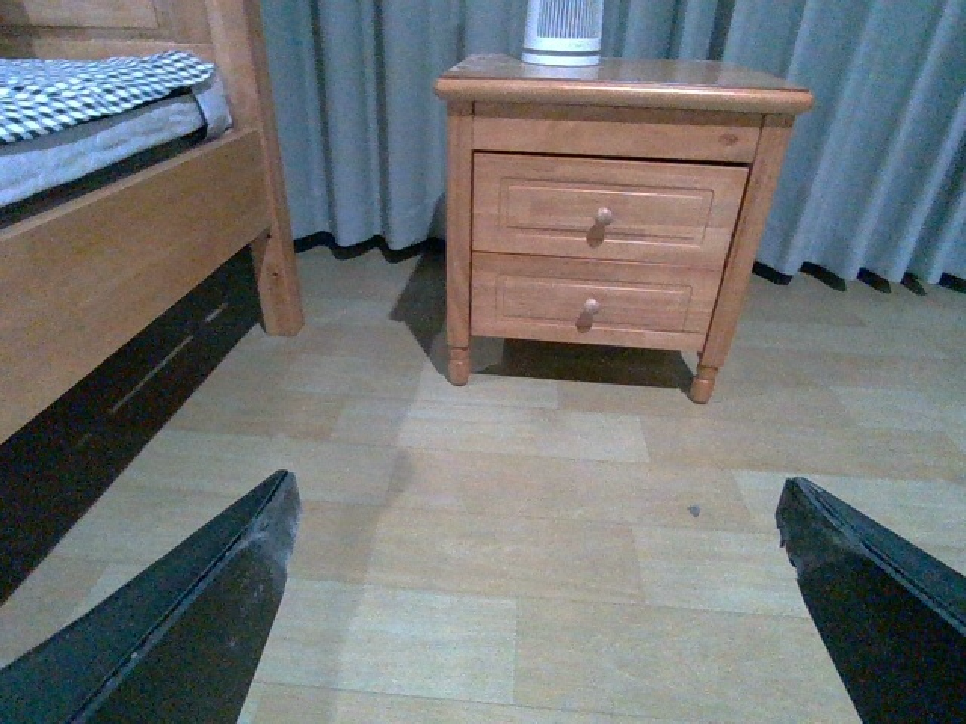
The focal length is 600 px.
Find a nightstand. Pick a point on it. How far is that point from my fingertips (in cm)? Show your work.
Where the fingertips would meet: at (535, 497), depth ~ 10.2 cm
Nightstand: at (612, 184), depth ~ 80.2 cm
Ahead = object depth - fingertip depth = 80.2 - 10.2 = 70.0 cm
Right of the fingertips ~ 16.4 cm
Down from the fingertips ~ -26.9 cm
Distance = sqrt(ahead**2 + right**2 + down**2) = sqrt(70.0**2 + 16.4**2 + (-26.9)**2) = 76.8 cm
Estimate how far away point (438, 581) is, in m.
0.694
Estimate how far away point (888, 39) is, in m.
1.094
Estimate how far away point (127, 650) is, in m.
0.061
